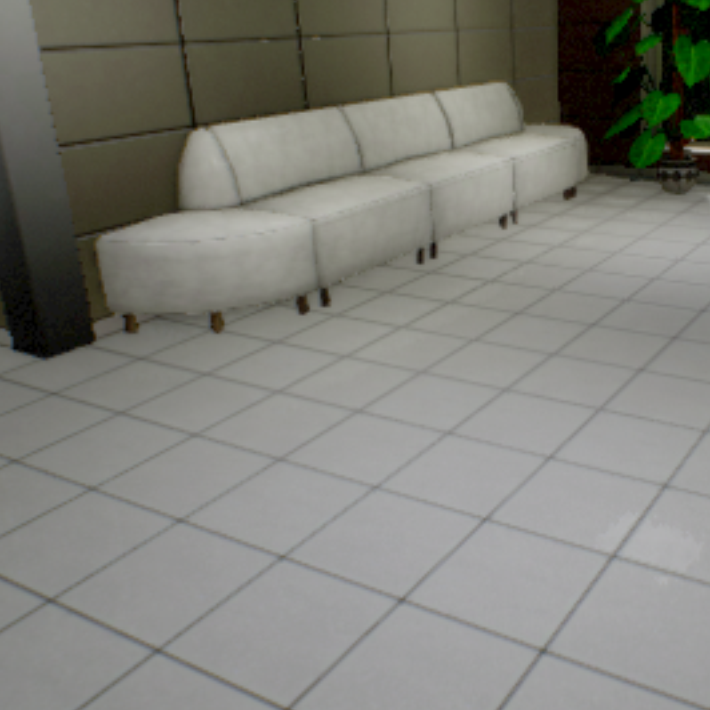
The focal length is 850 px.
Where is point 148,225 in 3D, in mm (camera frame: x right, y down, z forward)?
(-1125, -767, 5260)

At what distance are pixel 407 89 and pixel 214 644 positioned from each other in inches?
214

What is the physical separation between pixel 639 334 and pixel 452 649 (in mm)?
2618

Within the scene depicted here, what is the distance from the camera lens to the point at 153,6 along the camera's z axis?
523cm

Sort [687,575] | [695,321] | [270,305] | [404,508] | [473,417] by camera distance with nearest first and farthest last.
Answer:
[687,575], [404,508], [473,417], [695,321], [270,305]

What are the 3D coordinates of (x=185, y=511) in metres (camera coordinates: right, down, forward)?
(-0.58, 0.57, 3.45)

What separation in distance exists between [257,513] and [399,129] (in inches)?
166

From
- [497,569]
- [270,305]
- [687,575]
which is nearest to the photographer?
[687,575]

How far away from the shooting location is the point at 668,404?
148 inches

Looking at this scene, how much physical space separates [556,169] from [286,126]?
276 cm

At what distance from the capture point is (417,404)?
408 centimetres

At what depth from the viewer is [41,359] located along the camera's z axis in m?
5.18

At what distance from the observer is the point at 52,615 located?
2975 mm

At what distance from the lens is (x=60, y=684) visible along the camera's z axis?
2672mm

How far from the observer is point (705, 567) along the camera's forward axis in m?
2.67

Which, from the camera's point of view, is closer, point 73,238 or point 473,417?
point 473,417

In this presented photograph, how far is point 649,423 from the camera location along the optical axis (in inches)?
142

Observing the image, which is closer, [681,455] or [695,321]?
[681,455]

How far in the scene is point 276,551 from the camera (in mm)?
3119

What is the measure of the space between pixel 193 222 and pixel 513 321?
6.34 feet

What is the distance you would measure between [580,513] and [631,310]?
2.25 metres

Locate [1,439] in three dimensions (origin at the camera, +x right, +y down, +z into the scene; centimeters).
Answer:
(-149, 35, 425)

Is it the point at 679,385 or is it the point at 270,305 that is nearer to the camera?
the point at 679,385
